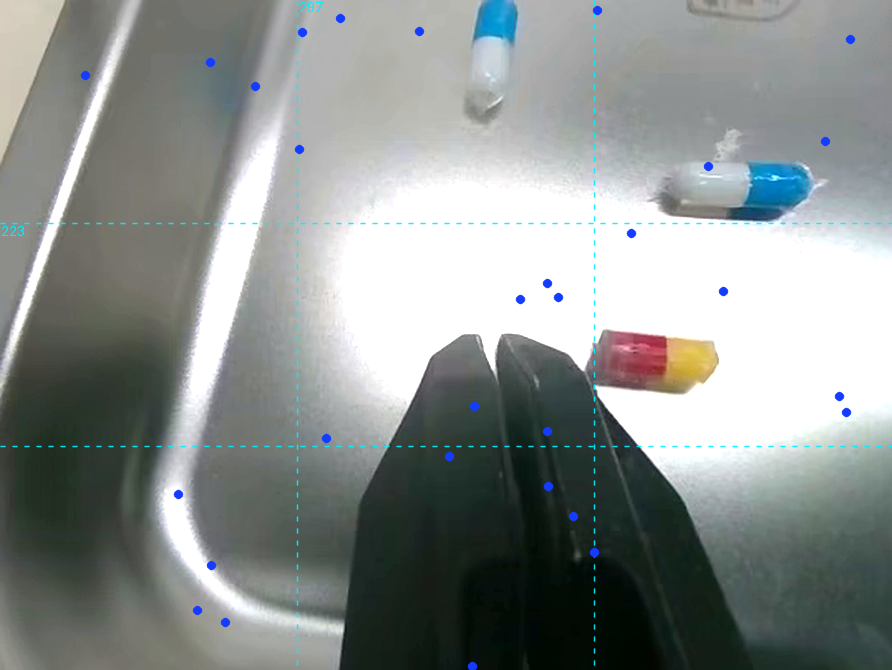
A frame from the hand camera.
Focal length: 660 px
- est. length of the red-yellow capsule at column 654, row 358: 0.02 metres
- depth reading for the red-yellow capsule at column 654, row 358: 0.10 metres
